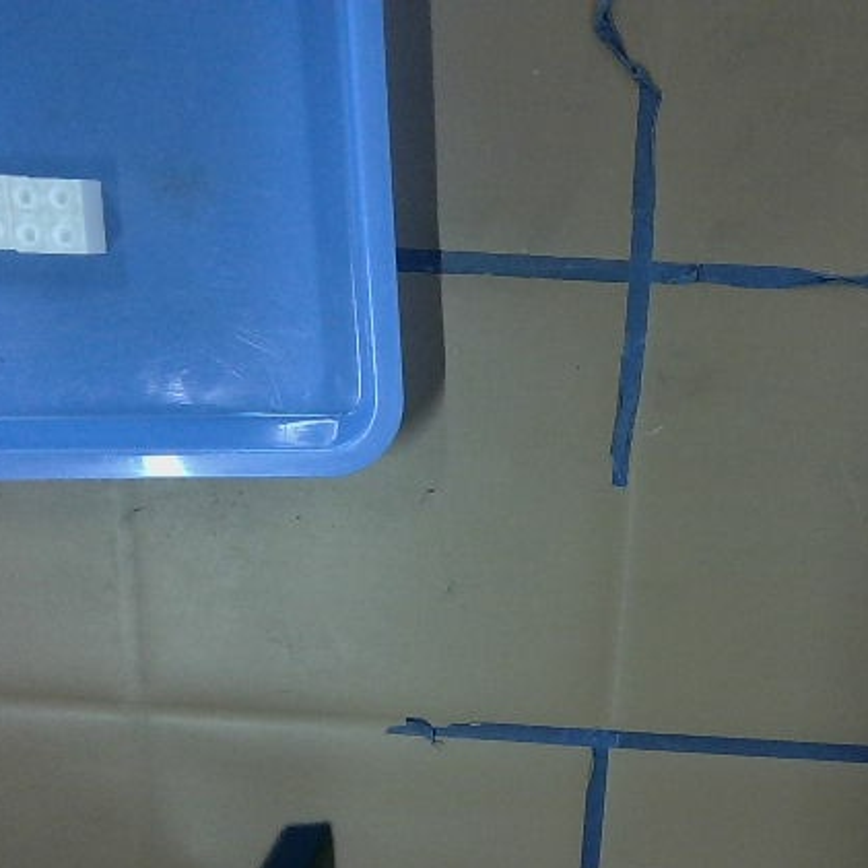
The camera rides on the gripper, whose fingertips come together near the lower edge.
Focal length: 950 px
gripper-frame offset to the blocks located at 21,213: Left 24.4 centimeters, up 15.7 centimeters, forward 27.2 centimeters
